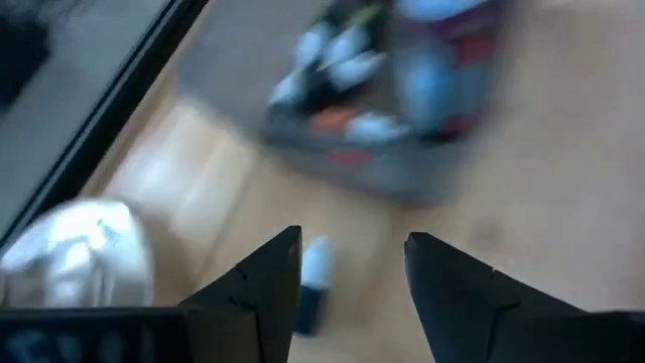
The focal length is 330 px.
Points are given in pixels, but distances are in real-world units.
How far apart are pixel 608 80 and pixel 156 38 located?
1.043 ft

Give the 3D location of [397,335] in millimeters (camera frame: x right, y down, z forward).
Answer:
(35, 73, 157)

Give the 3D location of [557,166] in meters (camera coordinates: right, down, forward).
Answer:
(0.118, -0.009, 0.164)

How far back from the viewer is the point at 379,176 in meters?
0.182

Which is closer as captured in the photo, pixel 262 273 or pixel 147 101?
pixel 262 273

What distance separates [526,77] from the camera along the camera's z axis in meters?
0.186

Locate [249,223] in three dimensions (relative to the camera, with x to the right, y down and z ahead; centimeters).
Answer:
(-4.7, 2.4, 20.3)

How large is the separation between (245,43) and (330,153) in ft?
0.452

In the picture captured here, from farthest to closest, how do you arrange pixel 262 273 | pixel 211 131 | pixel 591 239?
pixel 211 131
pixel 591 239
pixel 262 273

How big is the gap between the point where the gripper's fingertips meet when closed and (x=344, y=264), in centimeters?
7.1

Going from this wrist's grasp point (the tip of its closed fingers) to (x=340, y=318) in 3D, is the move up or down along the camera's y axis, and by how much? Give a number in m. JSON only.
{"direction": "down", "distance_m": 0.049}

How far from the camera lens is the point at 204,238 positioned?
0.208m

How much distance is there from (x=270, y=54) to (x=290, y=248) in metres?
0.201

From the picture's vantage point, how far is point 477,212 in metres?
0.167

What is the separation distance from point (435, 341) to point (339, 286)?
93 mm

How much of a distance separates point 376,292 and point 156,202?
0.164m

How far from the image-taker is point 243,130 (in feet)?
0.751

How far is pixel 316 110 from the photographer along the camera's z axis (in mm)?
199

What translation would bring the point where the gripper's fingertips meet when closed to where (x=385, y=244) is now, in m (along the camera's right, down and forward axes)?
(0.022, 0.013, 0.065)

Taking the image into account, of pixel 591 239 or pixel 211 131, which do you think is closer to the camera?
pixel 591 239

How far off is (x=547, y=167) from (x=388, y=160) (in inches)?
3.17

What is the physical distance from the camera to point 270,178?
0.690ft

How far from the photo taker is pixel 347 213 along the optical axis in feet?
0.614

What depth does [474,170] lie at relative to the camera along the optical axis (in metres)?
0.176

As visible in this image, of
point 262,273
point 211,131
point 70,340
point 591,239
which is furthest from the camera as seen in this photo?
point 211,131

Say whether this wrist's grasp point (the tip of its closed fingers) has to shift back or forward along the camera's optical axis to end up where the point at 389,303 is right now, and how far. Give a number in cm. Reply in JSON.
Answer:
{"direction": "forward", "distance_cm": 5.4}

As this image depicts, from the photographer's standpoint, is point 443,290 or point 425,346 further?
point 425,346
